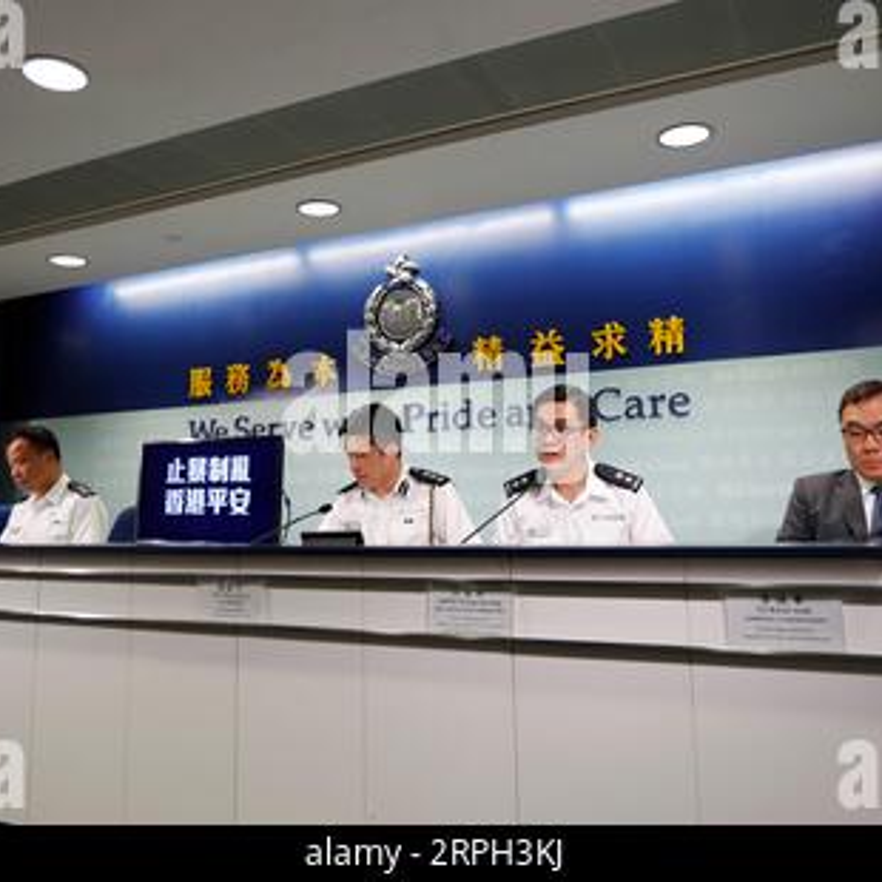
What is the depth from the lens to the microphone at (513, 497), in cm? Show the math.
Edge pixels: (460, 542), (543, 471)
Real span across the view: about 38.8 cm
Span in the image = sqrt((543 - 460)^2 + (542 - 471)^2) = 109 px
Focal length: about 810 px
Distance = focal length * real span / span in the image = 810 * 38.8 / 109 = 288.3 cm
